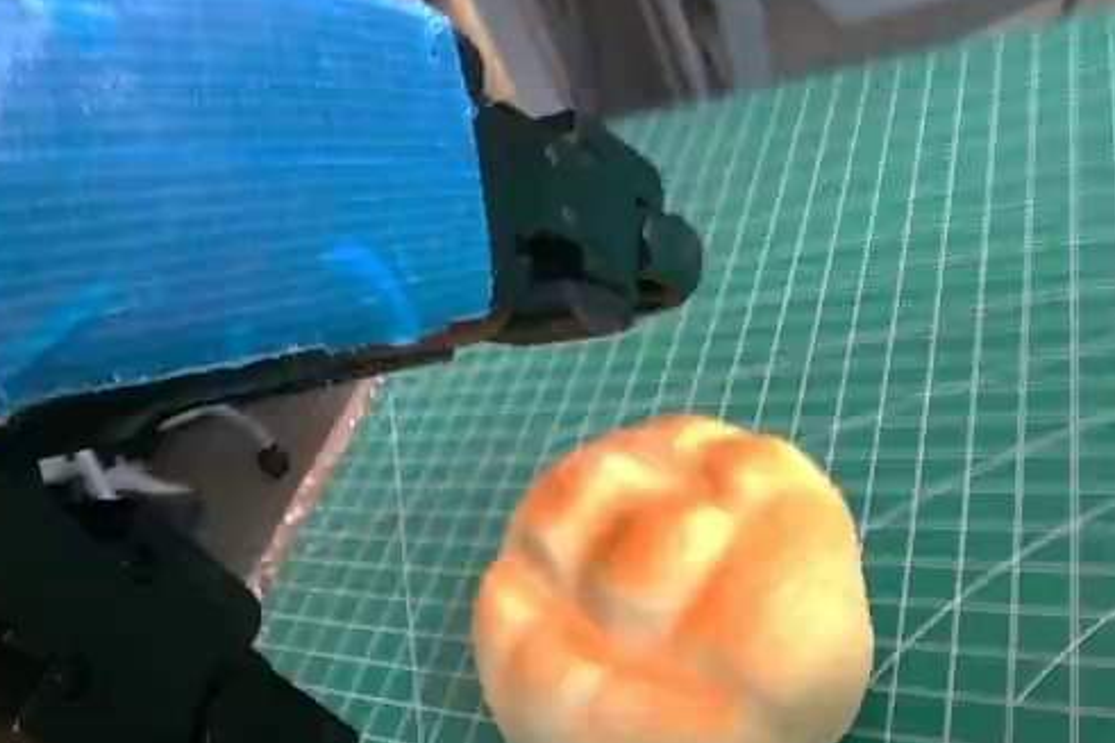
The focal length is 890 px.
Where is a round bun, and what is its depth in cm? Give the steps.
Position in the image: (677, 610)
Edge pixels: (472, 645), (864, 579)
Size in the image = √((864 - 472)² + (645 - 579)²) = 398 px
Actual size ≈ 7.2 cm
Distance from the camera = focal length · actual size / size in the image = 890 · 7.2 / 398 = 16.1 cm
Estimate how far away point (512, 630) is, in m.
0.165
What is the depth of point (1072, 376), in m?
0.189
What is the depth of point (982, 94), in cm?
25.7
